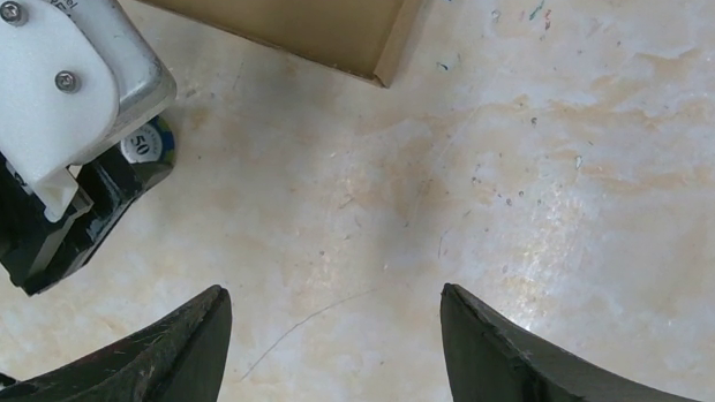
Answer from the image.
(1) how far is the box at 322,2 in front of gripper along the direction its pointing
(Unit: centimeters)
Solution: 18
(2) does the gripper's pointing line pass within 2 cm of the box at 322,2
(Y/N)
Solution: Y
